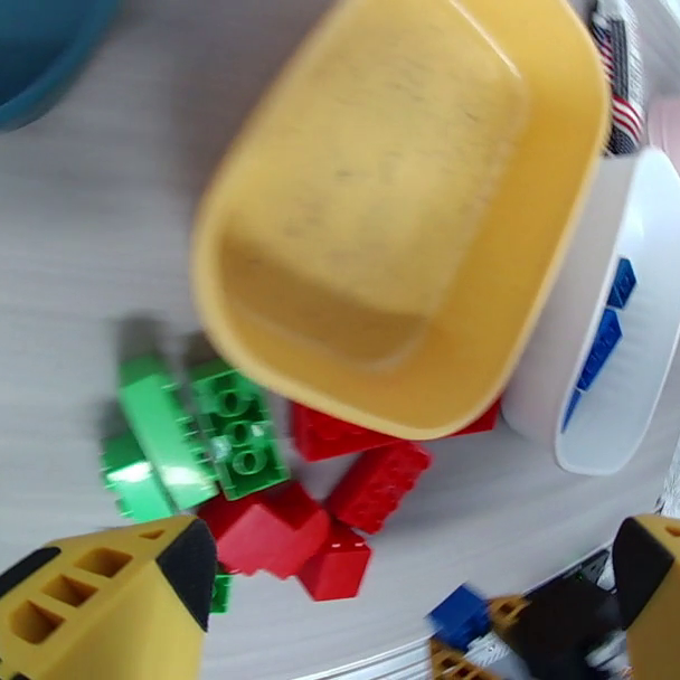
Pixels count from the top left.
If the image were flipped horizontally, which would be further left, the green brick near (234, 416) or the blue brick near (461, 620)?
The blue brick.
If I tell the robot to shift its gripper leftward in the camera frame, will that help it reach the green brick near (234, 416)?
Yes.
Suppose the picture is shown in a mirror. Does the blue brick near (461, 620) then appear on the left?
Yes.
